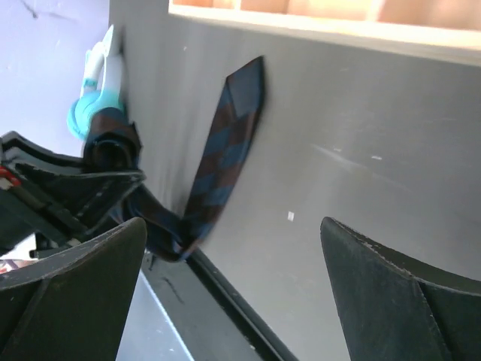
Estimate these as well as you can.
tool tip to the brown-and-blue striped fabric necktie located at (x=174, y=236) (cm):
24.1
